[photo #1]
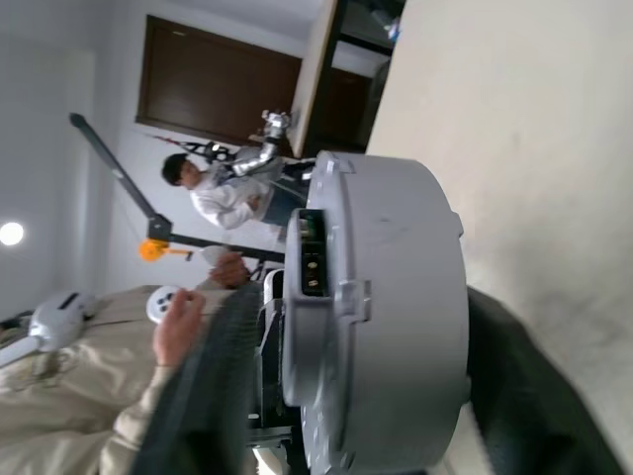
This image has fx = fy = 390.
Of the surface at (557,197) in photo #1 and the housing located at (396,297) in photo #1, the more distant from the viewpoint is the surface at (557,197) in photo #1.
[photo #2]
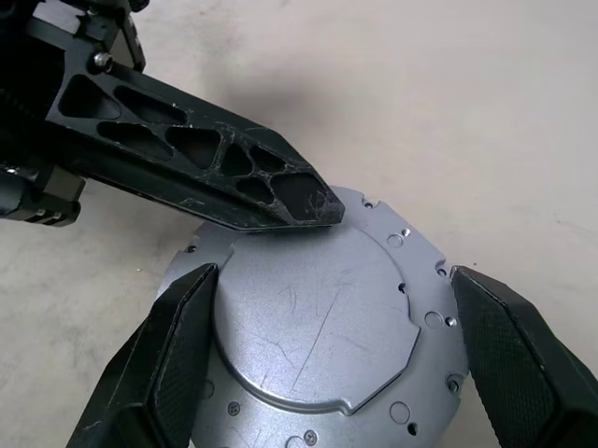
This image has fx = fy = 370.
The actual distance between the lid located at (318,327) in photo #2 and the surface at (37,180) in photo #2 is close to 75 mm.
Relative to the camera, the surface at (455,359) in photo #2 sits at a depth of 90 mm.
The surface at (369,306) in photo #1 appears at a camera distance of 72 mm.
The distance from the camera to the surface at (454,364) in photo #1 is 73 mm.
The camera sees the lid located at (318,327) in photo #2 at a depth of 92 mm.
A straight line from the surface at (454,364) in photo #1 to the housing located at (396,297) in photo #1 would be 17 mm long.
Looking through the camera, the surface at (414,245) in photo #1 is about 78 mm away.
